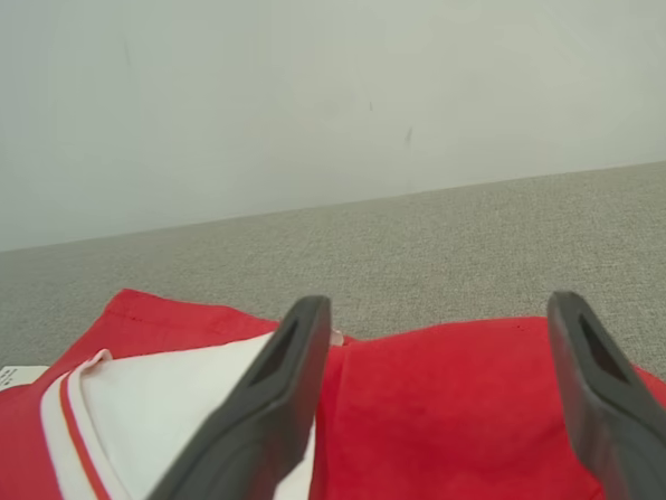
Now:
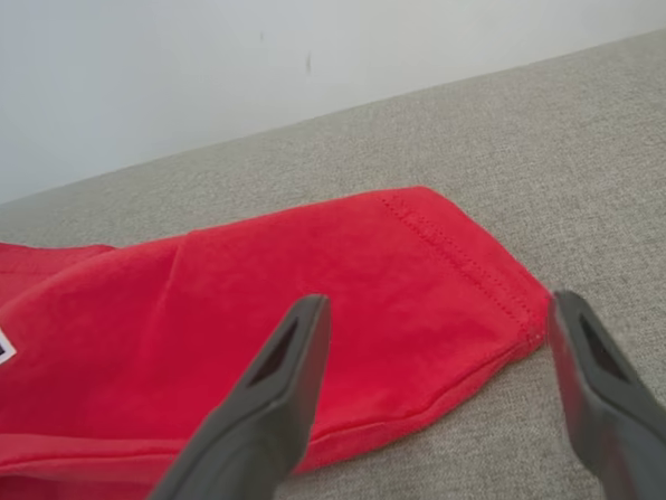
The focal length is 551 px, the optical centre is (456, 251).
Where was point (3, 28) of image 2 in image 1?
[142, 75]
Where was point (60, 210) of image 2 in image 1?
[181, 258]
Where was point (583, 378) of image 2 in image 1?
on the gripper
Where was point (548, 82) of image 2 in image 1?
[650, 194]
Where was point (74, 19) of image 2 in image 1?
[206, 74]
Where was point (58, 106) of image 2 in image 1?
[177, 148]
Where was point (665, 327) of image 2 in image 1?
out of view
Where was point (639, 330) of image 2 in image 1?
out of view
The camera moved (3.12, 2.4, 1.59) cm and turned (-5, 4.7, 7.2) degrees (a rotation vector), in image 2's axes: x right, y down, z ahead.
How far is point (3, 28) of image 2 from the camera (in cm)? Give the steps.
Same point in image 1: (142, 75)
Lens distortion: too large to triangulate
Estimated depth ≈ 47.4 cm
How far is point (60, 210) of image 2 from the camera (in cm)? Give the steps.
Same point in image 1: (181, 258)
Lens distortion: too large to triangulate
Estimated depth ≈ 33.8 cm
